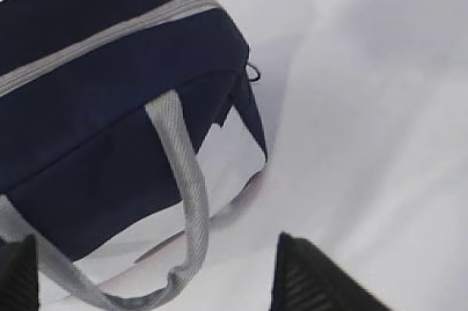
The lateral shift required before the jaws line up with the bag near <64, 87> is 46 mm left.
The forward offset of the bag near <64, 87> from the gripper's fingertips along the approach axis is 212 mm.
